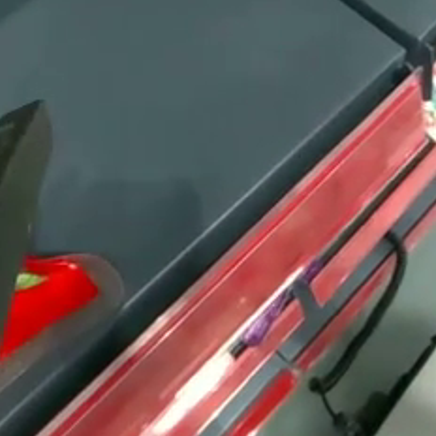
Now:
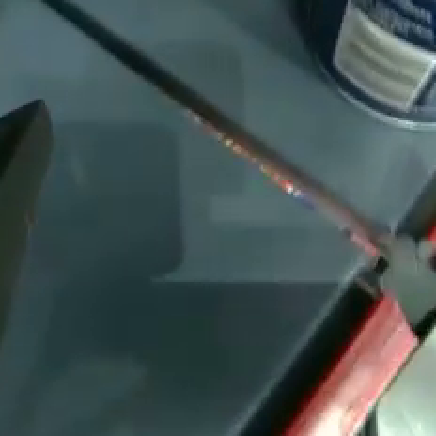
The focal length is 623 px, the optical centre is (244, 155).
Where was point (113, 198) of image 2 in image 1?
[242, 3]
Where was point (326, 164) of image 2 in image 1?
[379, 0]
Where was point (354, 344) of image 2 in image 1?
[391, 96]
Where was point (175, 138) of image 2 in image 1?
out of view
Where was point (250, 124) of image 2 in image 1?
out of view
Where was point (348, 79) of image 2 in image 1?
out of view
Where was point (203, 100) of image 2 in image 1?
out of view
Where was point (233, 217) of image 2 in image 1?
[319, 21]
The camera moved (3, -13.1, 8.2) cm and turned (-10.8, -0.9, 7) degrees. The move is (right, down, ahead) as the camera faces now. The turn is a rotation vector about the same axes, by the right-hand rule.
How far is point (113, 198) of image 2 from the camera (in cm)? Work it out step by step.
Same point in image 1: (242, 3)
Lens distortion: small
With the camera's turn undone = (242, 3) rotated by (10.8, 0.9, -7) degrees = (225, -128)
Parallax in y = -128 - 198 = -326 px
Pixels from centre = -128 - 155 = -283 px
Depth = (focal length × move down - pixels from centre × move ahead) / parallax = (623 × (-13.1) - (-283) × 8.2) / (-326) = (-8161.3 - (-2320.6)) / (-326) = -5840.7 / (-326) = 17.9 cm
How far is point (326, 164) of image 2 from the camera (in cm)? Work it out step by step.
Same point in image 1: (379, 0)
Lens distortion: small
With the camera's turn undone = (379, 0) rotated by (10.8, 0.9, -7) degrees = (370, -151)
Parallax in y = -151 - 164 = -315 px
Pixels from centre = -151 - 155 = -306 px
Depth = (focal length × move down - pixels from centre × move ahead) / parallax = (623 × (-13.1) - (-306) × 8.2) / (-315) = (-8161.3 - (-2509.2)) / (-315) = -5652.1 / (-315) = 17.9 cm
